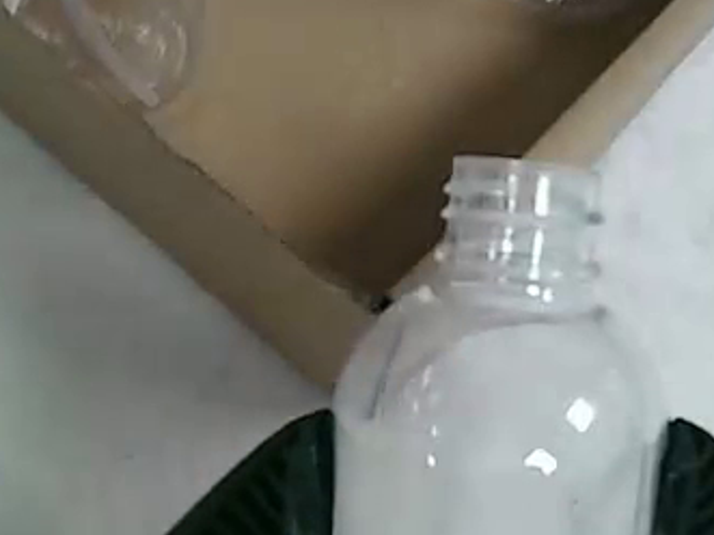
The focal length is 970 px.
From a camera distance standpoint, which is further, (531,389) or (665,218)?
(665,218)

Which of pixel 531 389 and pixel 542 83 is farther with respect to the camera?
pixel 542 83

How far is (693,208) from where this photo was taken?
22.5 centimetres

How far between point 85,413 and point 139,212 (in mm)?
40

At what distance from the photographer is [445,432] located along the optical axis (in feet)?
0.411

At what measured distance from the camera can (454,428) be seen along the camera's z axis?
12.5 cm

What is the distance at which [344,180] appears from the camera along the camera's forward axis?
0.218 meters

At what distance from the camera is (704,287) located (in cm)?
21.7

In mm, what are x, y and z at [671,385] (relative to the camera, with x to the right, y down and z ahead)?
(69, 26, 206)

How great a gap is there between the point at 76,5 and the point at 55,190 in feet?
0.151

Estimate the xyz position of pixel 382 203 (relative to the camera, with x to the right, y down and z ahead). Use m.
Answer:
(0.006, -0.014, 0.217)

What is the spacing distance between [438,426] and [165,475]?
0.261 ft

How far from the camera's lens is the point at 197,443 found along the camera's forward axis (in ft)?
0.626

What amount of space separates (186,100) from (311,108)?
0.087ft

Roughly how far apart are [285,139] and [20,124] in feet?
0.173

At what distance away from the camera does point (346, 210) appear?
0.215 m

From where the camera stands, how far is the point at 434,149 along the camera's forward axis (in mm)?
224

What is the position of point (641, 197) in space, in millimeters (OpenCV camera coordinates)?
(67, -17, 225)

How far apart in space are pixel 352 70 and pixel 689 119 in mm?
83

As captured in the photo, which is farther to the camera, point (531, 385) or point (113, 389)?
point (113, 389)

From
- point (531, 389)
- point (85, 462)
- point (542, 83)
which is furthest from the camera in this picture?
point (542, 83)

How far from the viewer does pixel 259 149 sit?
0.721 feet

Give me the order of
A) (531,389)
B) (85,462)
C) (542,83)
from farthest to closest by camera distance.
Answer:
(542,83), (85,462), (531,389)
